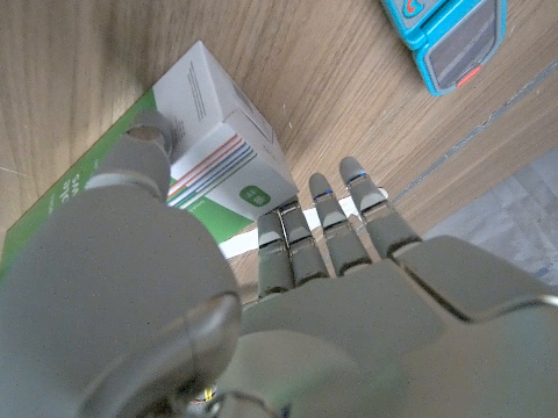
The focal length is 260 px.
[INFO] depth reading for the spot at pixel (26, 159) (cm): 15.2
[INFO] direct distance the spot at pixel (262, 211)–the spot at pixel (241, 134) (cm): 4.8
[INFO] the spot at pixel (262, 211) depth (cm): 14.6
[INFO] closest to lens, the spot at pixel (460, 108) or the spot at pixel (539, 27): spot at pixel (539, 27)
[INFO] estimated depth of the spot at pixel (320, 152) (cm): 24.0
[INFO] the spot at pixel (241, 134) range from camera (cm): 10.9
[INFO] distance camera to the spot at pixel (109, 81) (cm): 13.5
